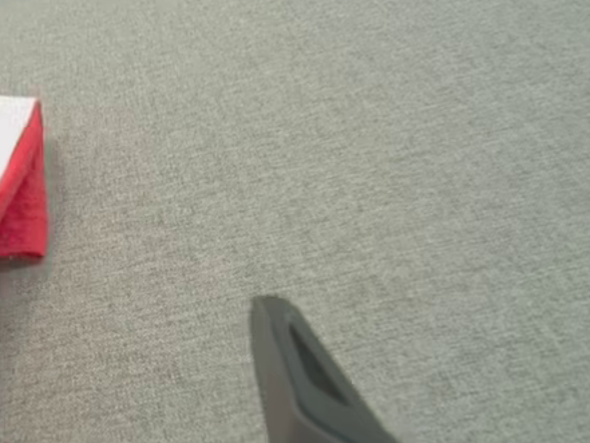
Prompt: Estimate, in the real 3D scene, the distance from the spot at pixel x=182, y=89 to the spot at pixel x=502, y=158. Measure in cm.
Response: 11.9 cm

Prompt: Estimate, in the real 3D scene, the distance from the spot at pixel x=562, y=106 to the spot at pixel x=452, y=323. Measure in cm.
Response: 10.3 cm

Prompt: Estimate, in the real 3D scene, the distance from the spot at pixel x=38, y=387 to the spot at pixel x=59, y=155. Measure in cm.
Response: 10.5 cm

